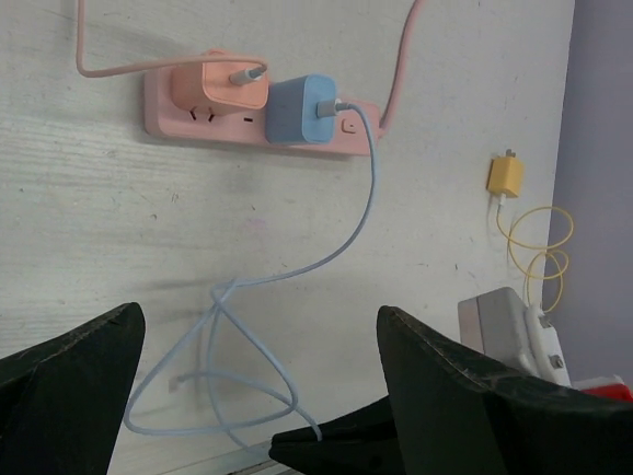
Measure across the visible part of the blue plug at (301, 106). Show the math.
Physical size ≈ 4.0 cm
Opposite edges: (301, 78), (301, 143)
Size in pixels = 143 − 78 = 65 px
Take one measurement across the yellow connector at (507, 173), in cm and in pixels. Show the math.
Physical size ≈ 4.0 cm
Opposite edges: (491, 170), (521, 176)
Size in pixels = √((521 − 491)² + (176 − 170)²) = 31 px
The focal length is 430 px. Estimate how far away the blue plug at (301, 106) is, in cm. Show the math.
Depth = focal length × physical size ÷ size in pixels = 430 × 4.0 ÷ 65 = 26.5 cm
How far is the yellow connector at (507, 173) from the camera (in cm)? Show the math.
Depth = focal length × physical size ÷ size in pixels = 430 × 4.0 ÷ 31 = 55.5 cm
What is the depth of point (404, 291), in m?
0.471
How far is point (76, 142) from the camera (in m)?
0.256
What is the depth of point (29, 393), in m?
0.083
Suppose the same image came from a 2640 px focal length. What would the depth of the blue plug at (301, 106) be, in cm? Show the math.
Depth = focal length × physical size ÷ size in pixels = 2640 × 4.0 ÷ 65 = 162.5 cm
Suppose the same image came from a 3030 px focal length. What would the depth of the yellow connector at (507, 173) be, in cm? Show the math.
Depth = focal length × physical size ÷ size in pixels = 3030 × 4.0 ÷ 31 = 391.0 cm
